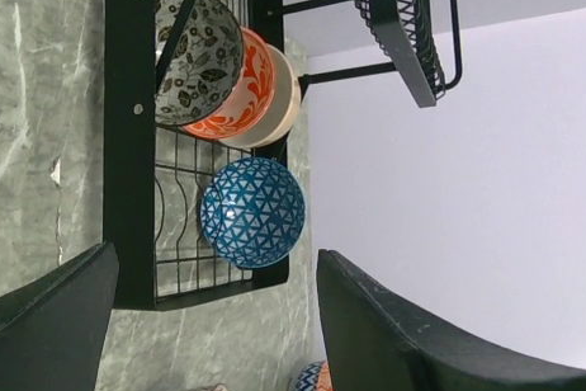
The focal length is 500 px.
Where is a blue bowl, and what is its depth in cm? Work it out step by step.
Position in the image: (253, 207)
Endpoints: (225, 258), (281, 165)
Apparent size = sqrt((281 - 225)^2 + (258 - 165)^2) = 109 px
Actual size: about 11.7 cm
Depth = focal length * actual size / apparent size = 500 * 11.7 / 109 = 53.7 cm
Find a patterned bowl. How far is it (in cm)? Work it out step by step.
Position in the image: (246, 103)
Endpoints: (215, 137), (268, 46)
Apparent size = sqrt((268 - 215)^2 + (137 - 46)^2) = 105 px
Actual size: about 10.0 cm
Depth = focal length * actual size / apparent size = 500 * 10.0 / 105 = 47.6 cm
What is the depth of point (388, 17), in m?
0.314
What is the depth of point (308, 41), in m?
0.877
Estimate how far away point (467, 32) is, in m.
0.833
